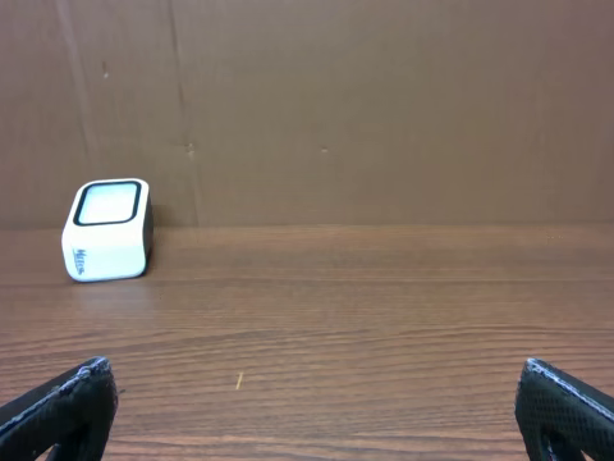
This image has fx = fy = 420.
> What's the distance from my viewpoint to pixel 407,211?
64.8 cm
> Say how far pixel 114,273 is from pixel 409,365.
35.5 cm
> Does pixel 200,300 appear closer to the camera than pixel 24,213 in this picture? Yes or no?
Yes
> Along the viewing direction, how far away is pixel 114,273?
50.0 cm
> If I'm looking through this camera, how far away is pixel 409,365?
36.6 cm
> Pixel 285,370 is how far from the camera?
36.2 cm
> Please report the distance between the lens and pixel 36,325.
42.4 cm
